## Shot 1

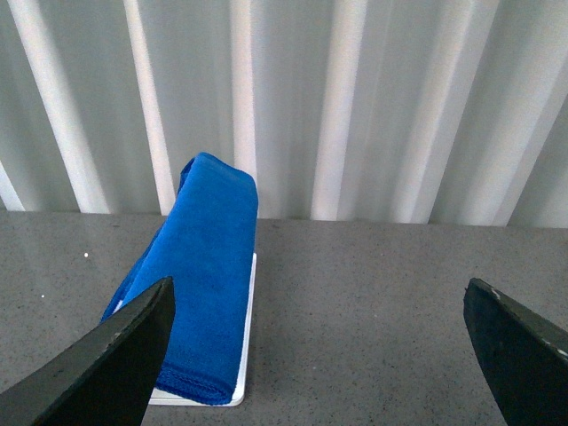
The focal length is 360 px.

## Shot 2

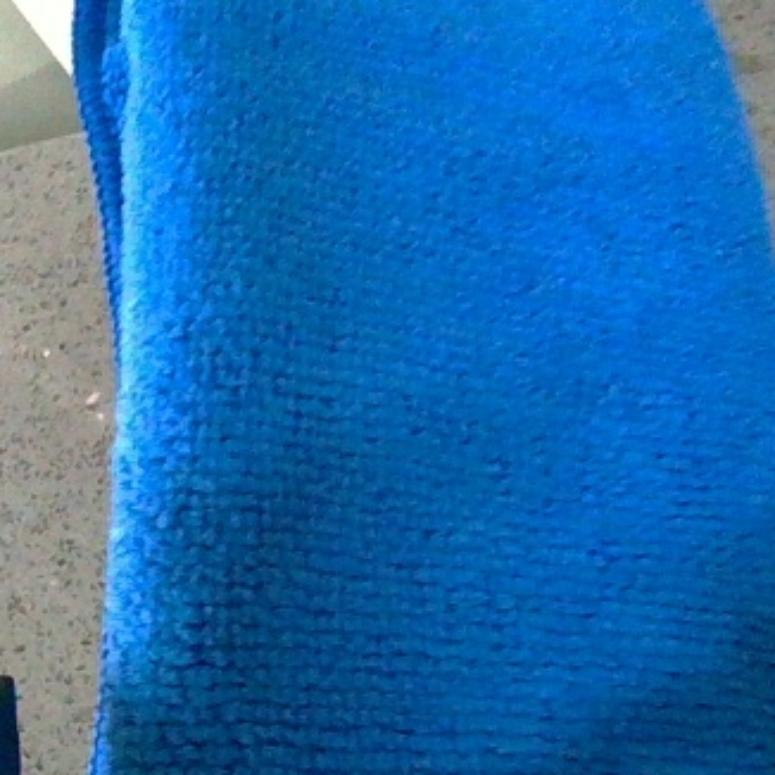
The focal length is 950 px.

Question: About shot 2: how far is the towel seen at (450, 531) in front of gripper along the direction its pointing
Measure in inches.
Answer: 0.7 inches

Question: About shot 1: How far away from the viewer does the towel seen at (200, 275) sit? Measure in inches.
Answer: 12.8 inches

